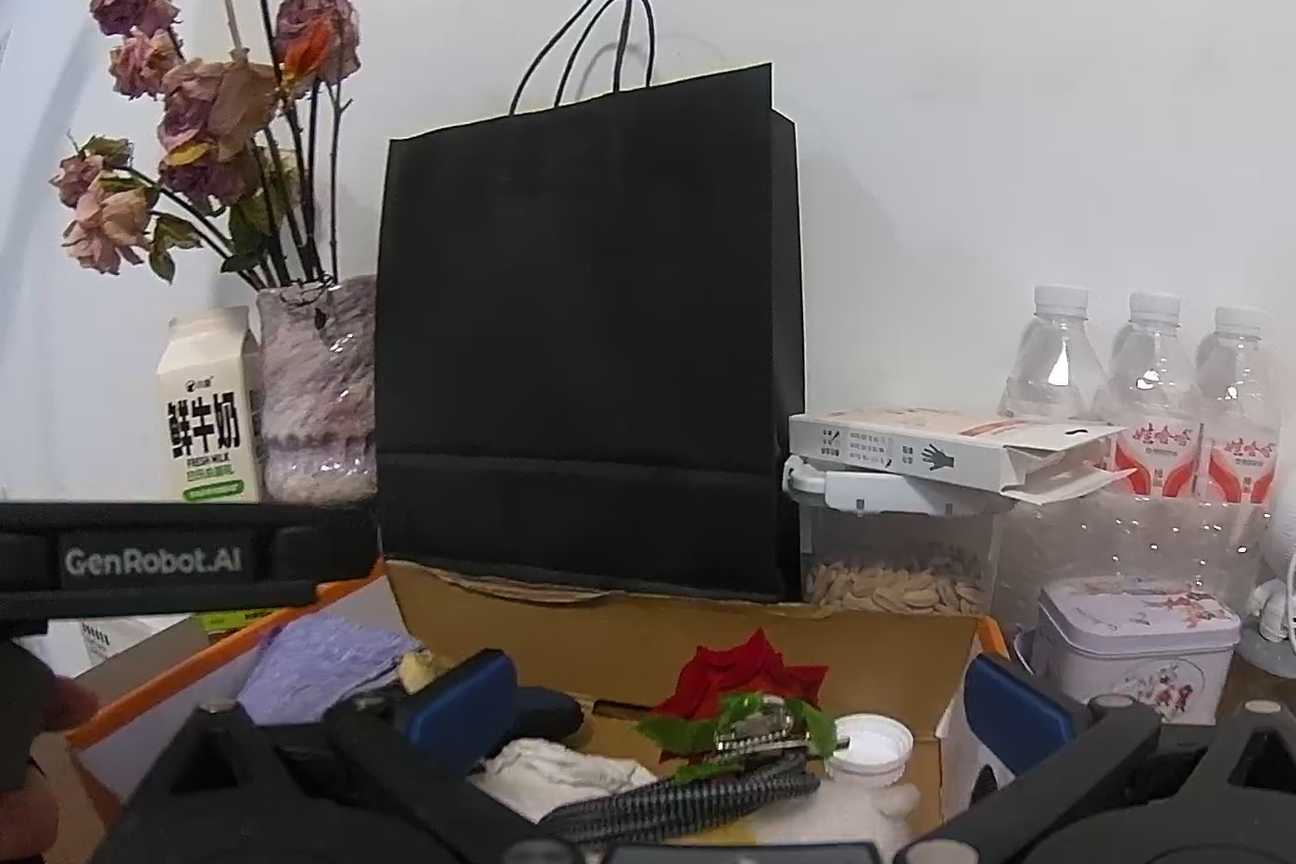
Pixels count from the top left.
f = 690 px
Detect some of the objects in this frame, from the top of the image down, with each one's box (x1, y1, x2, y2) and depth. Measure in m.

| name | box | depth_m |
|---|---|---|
| black paper bag | [377, 66, 804, 600] | 0.340 |
| plastic water bottle | [1000, 285, 1104, 422] | 0.368 |
| plastic water bottle | [1094, 293, 1201, 497] | 0.362 |
| plastic water bottle | [1197, 307, 1281, 504] | 0.337 |
| milk carton | [157, 307, 261, 503] | 0.361 |
| cardboard box | [789, 407, 1121, 505] | 0.277 |
| clear plastic food container | [784, 457, 1013, 616] | 0.348 |
| cardboard box | [69, 563, 979, 833] | 0.335 |
| white round plastic container | [1031, 576, 1240, 724] | 0.284 |
| purple cloth | [237, 612, 421, 725] | 0.224 |
| red artificial rose | [651, 629, 827, 720] | 0.213 |
| white round plastic container | [824, 713, 913, 788] | 0.282 |

